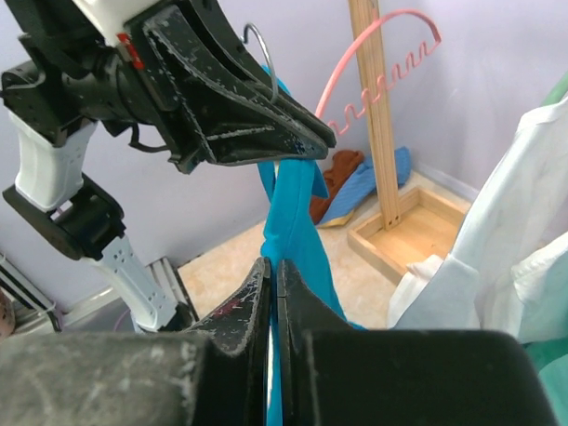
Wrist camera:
<question>From the camera, how far is the point at (504, 179) (inches)?</question>
<answer>About 12.2 inches</answer>
<question>What's the camera's distance to the point at (455, 313) (inches)?</question>
<answer>About 14.0 inches</answer>
<question>I want to know how far the point at (82, 218) is from the point at (515, 328). Give it in inches.</question>
<answer>About 20.6 inches</answer>
<question>What's the camera's distance to the point at (300, 54) (inches)?</question>
<answer>About 34.9 inches</answer>
